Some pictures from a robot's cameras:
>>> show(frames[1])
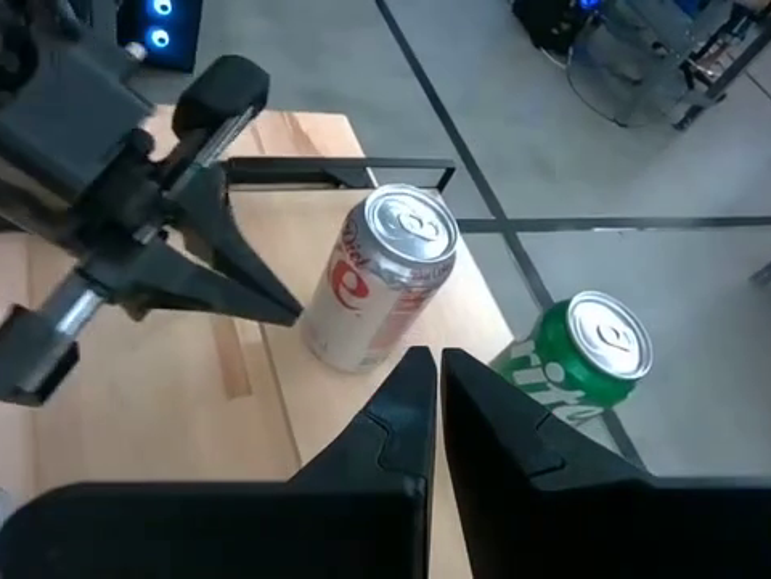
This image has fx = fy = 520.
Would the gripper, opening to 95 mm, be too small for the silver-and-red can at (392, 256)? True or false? false
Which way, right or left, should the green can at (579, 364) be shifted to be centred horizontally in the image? left
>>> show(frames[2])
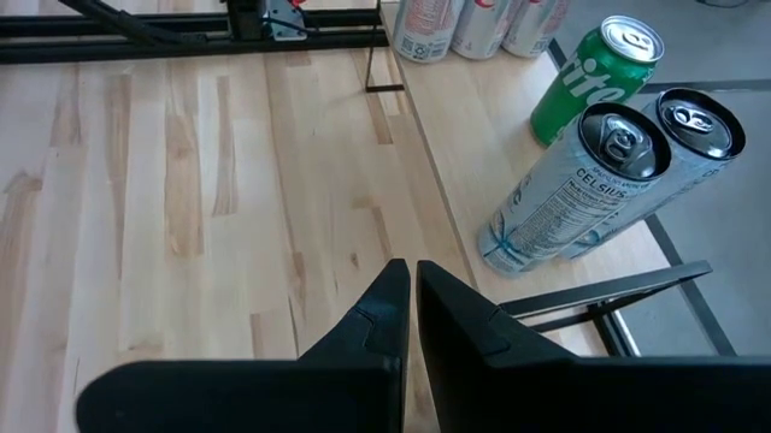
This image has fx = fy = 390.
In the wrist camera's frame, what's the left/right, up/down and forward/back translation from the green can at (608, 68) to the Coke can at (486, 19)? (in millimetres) left: 75; up: 85; forward: 94
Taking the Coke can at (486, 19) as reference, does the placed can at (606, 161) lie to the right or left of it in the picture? right
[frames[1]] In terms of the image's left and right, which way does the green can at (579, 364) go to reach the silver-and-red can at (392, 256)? left
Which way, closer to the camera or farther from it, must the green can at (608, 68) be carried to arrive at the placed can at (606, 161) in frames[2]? closer
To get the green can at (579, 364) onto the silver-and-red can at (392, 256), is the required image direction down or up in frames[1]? up
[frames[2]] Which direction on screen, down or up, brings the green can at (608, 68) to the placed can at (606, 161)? down
